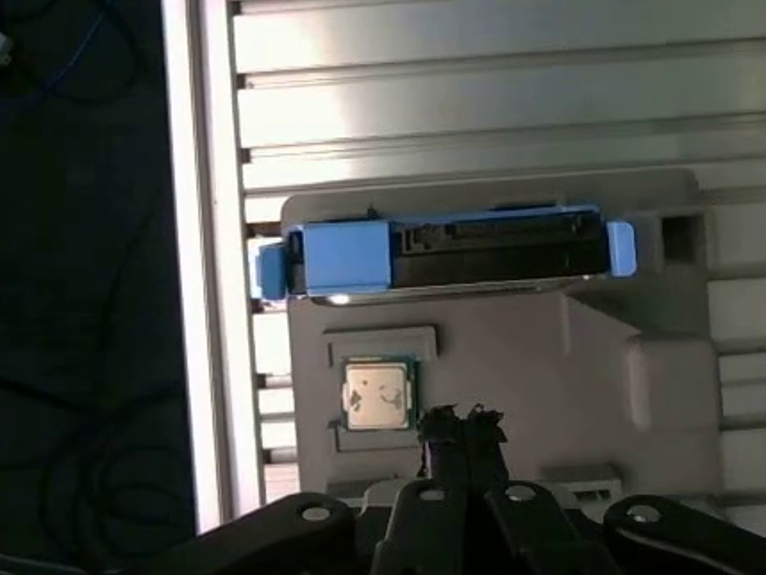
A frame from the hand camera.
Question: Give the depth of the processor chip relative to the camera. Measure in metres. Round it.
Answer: 0.35

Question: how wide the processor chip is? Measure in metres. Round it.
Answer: 0.03

